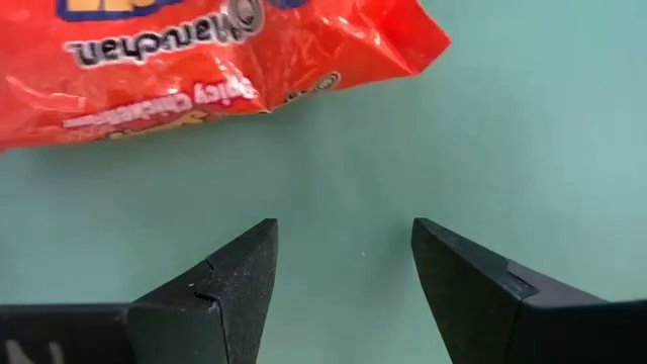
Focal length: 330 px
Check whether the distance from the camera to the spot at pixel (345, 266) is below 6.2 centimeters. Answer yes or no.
No
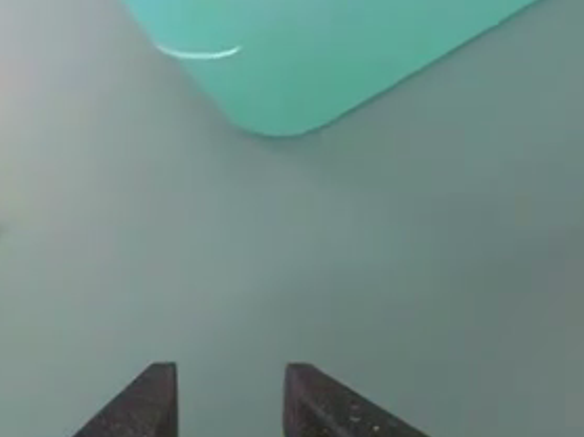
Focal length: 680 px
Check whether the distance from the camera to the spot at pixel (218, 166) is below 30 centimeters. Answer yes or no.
Yes
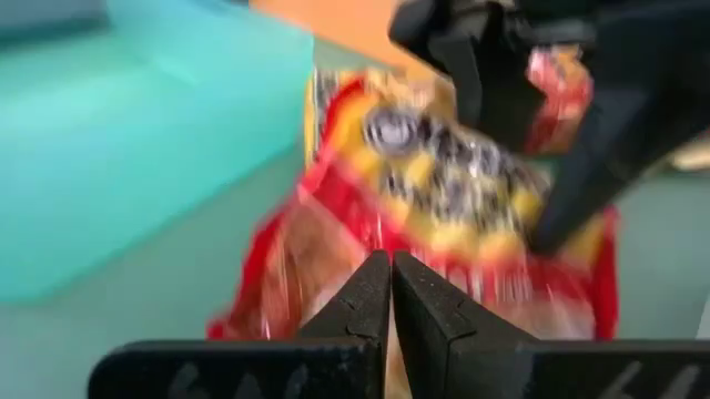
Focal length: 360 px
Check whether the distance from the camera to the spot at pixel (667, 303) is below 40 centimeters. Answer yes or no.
Yes
